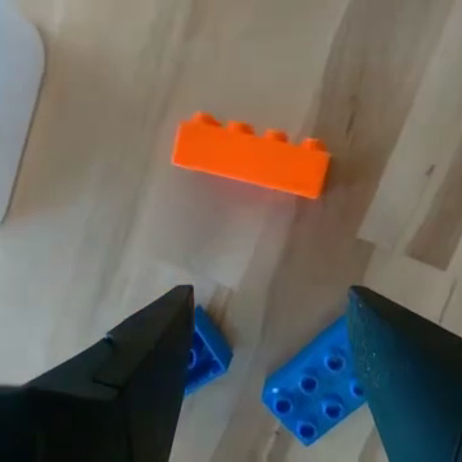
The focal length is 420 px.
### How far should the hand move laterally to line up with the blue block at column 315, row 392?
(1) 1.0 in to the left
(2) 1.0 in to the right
(2) 1.0 in to the right

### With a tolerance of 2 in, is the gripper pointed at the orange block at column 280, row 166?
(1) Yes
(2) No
(1) Yes

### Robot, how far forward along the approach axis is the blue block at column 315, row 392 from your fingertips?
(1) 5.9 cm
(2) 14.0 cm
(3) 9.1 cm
(1) 5.9 cm

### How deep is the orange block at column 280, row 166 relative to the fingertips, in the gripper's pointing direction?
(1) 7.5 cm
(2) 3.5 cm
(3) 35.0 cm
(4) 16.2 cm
(1) 7.5 cm

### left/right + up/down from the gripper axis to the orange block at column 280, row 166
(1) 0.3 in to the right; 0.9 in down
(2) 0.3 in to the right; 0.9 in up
(2) 0.3 in to the right; 0.9 in up

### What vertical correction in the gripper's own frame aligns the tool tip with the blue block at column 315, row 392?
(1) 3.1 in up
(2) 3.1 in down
(2) 3.1 in down

